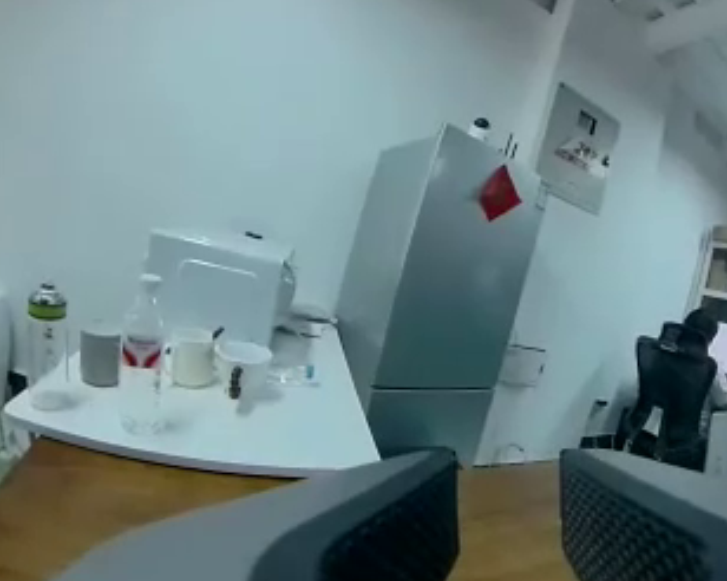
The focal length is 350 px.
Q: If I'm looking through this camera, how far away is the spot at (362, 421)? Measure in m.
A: Around 0.726m
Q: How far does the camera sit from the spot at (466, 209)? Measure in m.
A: Around 1.102m
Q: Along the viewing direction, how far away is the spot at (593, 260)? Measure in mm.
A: Around 1658mm
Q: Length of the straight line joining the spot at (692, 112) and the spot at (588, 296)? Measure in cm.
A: Around 197.8cm
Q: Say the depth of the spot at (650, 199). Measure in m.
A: Around 1.670m
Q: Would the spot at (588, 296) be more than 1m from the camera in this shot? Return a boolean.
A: True
